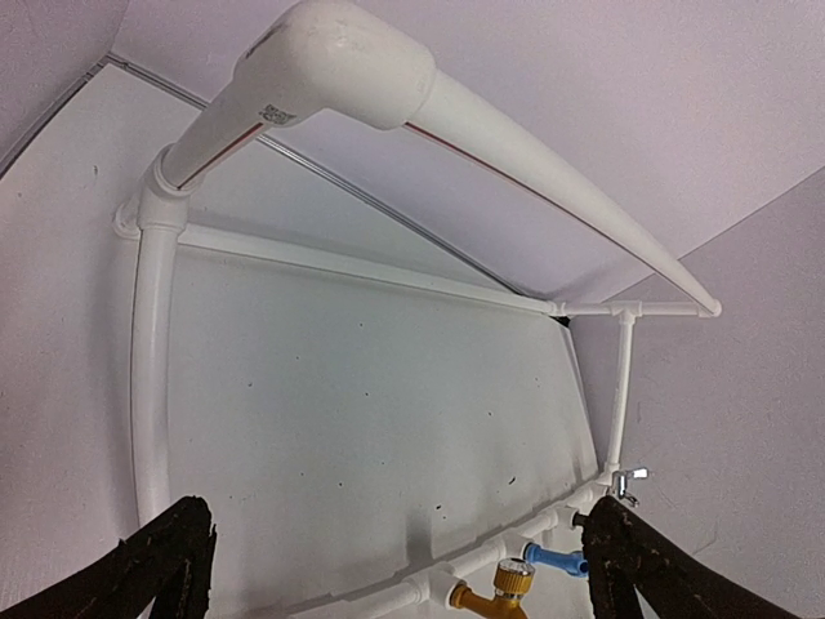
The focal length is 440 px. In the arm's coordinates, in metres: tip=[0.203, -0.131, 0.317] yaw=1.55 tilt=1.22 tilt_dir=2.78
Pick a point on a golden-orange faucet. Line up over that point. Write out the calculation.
Golden-orange faucet: pixel (496, 596)
Spot straight below the gripper: (139, 535)
Gap right in the image ≈ 0.312 m
Gap up in the image ≈ -0.033 m
Image right, in the arm's axes = (cos(yaw), sin(yaw)) = (cos(1.55), sin(1.55)) = (0.021, 1.000)
Image up, in the arm's axes = (-sin(yaw), cos(yaw)) = (-1.000, 0.021)
Move = gap right × image right + gap up × image up = 0.312 × (0.021, 1.000) + (-0.033) × (-1.000, 0.021) = (0.040, 0.311) m
Goal = tip + move = (0.203, -0.131) + (0.040, 0.311) = (0.243, 0.180) m
Distance to move = √(0.040² + 0.311²) = 0.314 m
Lined up before the move (within 0.02 m)? 0.314 ≥ 0.02, so no
